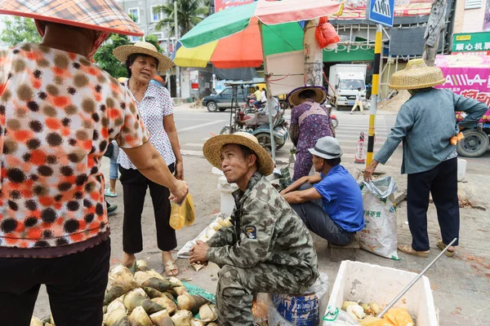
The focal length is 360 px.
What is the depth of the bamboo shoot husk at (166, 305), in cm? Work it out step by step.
Opposite edges: (154, 297), (174, 312)
Actual size ≈ 15.9 cm
Size in the image = sqrt((174 - 154)^2 + (312 - 297)^2) = 25 px
Distance = focal length * actual size / size in the image = 360 * 15.9 / 25 = 229.0 cm
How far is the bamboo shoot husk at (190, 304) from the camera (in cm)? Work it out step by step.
Opposite edges: (178, 296), (203, 305)
Actual size ≈ 17.8 cm
Size in the image = sqrt((203 - 178)^2 + (305 - 296)^2) = 27 px
Distance = focal length * actual size / size in the image = 360 * 17.8 / 27 = 237.3 cm
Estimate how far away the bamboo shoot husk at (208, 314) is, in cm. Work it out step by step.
Opposite edges: (207, 303), (207, 322)
Actual size ≈ 12.5 cm
Size in the image = 322 - 303 = 19 px
Distance = focal length * actual size / size in the image = 360 * 12.5 / 19 = 236.8 cm
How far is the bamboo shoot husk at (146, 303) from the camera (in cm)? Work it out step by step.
Opposite edges: (124, 300), (165, 308)
Actual size ≈ 26.3 cm
Size in the image = sqrt((165 - 124)^2 + (308 - 300)^2) = 42 px
Distance = focal length * actual size / size in the image = 360 * 26.3 / 42 = 225.4 cm
